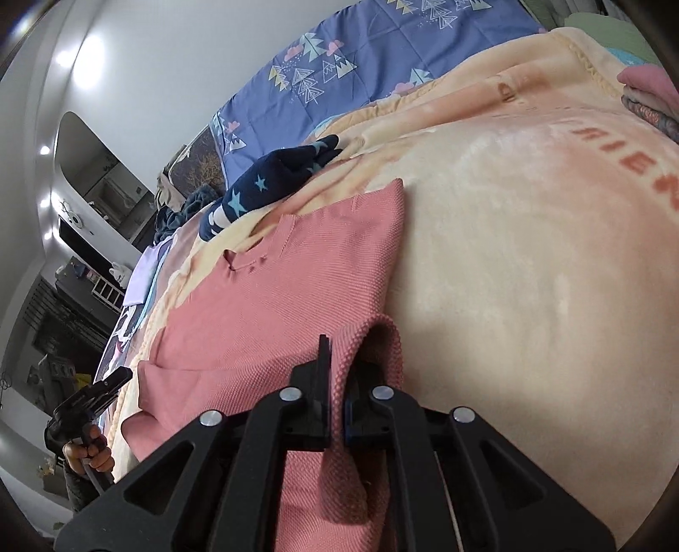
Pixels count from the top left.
<question>What's the distance to the surface at [454, 166] from the camera position? (Unit: inches) Format: JSON</question>
<answer>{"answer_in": 6.8}</answer>
<question>What's the distance to the surface at [284, 165] from the camera position? (Unit: inches) Format: JSON</question>
<answer>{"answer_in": 15.0}</answer>
<question>What's the distance to the surface at [146, 198] from the camera position? (Unit: inches) Format: JSON</question>
<answer>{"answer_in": 124.3}</answer>
<question>What's the distance to the surface at [376, 387] from the camera position? (Unit: inches) Format: JSON</question>
<answer>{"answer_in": 3.2}</answer>
<question>What's the distance to the surface at [437, 290] from the camera position? (Unit: inches) Format: JSON</question>
<answer>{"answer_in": 4.9}</answer>
<question>What's the distance to the surface at [308, 194] from the camera position? (Unit: inches) Format: JSON</question>
<answer>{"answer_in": 12.5}</answer>
